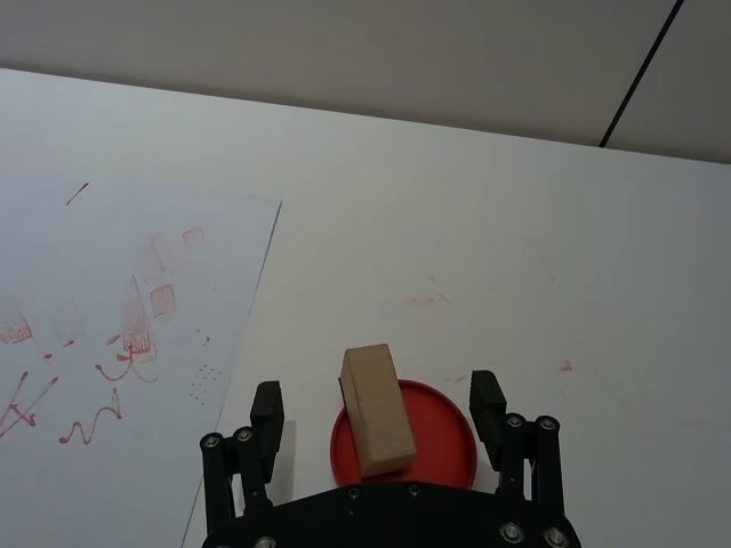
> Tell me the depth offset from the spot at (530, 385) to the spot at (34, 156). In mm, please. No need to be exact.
66
